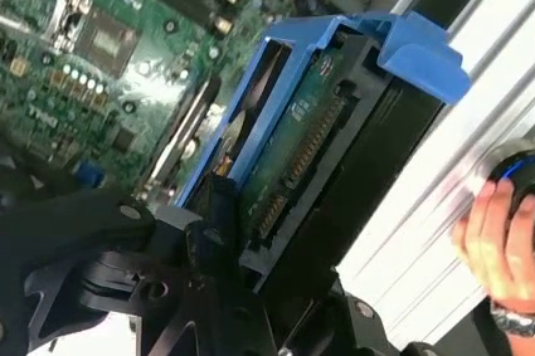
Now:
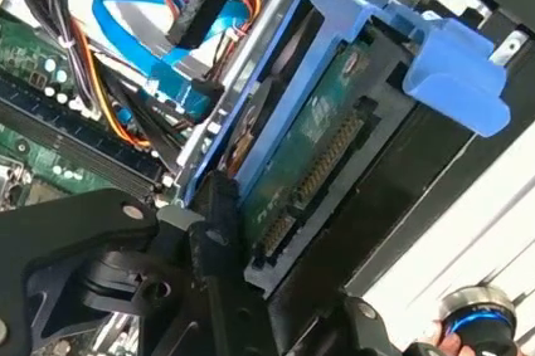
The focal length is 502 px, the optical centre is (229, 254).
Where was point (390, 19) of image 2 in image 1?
moved
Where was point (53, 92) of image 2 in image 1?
out of view
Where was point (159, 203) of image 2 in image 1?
[221, 24]
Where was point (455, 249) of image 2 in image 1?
[503, 95]
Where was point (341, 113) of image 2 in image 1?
moved
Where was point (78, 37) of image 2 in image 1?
out of view
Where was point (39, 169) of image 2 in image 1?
out of view
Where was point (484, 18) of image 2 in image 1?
out of view
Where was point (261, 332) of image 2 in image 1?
on the gripper
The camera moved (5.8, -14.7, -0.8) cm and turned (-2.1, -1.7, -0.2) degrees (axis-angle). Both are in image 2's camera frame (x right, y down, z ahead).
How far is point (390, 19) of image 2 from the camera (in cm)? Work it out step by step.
Same point in image 1: it moved, so can't triangulate
Depth ≈ 11.2 cm
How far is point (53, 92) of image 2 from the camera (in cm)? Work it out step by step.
Same point in image 1: out of view, so can't triangulate
Depth ≈ 34.1 cm
